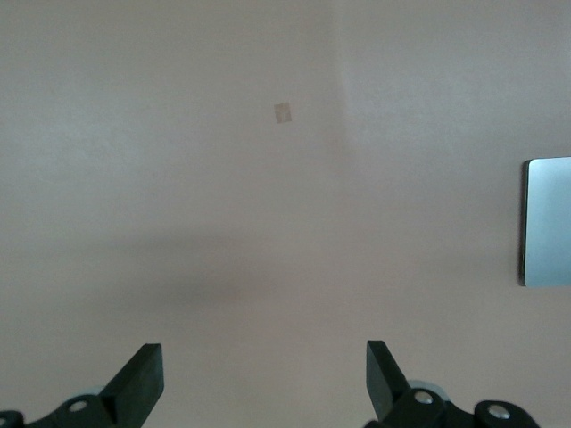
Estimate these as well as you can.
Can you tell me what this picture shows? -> Two black gripper fingers reach in over a pale, mostly bare surface, with part of a flat, silvery-blue object at the right edge.
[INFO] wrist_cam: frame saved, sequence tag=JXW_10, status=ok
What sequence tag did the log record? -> JXW_10
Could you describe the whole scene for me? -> A pale, slightly shiny surface fills most of the view, with soft shadows and a small brownish square mark towards the top. A flat, silvery-blue object with rounded corners and a dark side is cut off by the right edge. Two black gripper fingers with round metal fasteners come in from the bottom.
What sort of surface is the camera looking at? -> A plain, pale greyish-beige surface
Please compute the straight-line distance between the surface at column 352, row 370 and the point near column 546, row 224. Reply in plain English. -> Straight-line distance, the surface at column 352, row 370 to the point near column 546, row 224: 40.2 centimeters.
